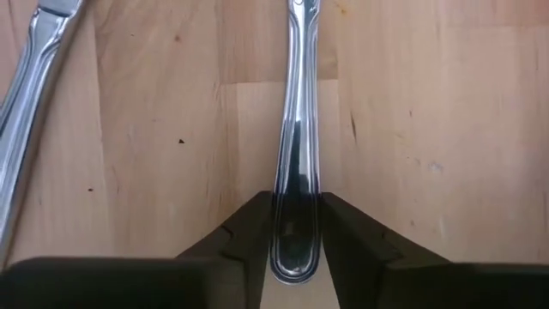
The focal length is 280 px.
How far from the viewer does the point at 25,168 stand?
0.281ft

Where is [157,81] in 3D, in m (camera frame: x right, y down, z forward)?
(-0.036, -0.023, 0.086)

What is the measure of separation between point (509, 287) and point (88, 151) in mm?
103

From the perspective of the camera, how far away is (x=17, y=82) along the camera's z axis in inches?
3.27

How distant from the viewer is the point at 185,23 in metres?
0.085

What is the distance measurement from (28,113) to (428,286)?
11.1 cm

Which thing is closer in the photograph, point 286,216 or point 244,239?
point 244,239

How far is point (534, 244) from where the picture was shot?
0.348 feet

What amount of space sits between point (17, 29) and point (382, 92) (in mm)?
117

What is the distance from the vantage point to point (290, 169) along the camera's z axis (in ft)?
0.301

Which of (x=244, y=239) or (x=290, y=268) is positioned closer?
(x=244, y=239)

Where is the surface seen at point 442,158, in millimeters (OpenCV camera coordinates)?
(61, 1, 100)

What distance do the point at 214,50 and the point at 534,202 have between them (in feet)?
0.423

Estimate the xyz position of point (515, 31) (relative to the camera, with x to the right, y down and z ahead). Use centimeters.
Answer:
(8.6, -4.4, 9.8)

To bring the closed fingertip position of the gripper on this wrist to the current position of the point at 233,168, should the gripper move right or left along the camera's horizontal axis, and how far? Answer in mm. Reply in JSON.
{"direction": "left", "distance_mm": 23}

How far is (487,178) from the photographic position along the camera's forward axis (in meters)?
0.102

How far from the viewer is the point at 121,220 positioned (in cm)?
9.0

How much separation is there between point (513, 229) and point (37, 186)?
16.7 centimetres

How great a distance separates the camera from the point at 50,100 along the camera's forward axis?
0.084 m

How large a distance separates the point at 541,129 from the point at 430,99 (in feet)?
0.147

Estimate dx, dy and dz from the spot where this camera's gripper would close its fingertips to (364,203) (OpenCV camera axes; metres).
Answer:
(0.022, -0.002, -0.010)

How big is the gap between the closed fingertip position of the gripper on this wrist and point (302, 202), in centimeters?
1.6

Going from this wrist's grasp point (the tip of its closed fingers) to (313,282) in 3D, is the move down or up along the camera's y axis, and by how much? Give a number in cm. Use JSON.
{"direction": "down", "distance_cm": 2.6}

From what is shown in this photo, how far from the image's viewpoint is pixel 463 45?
0.097 metres
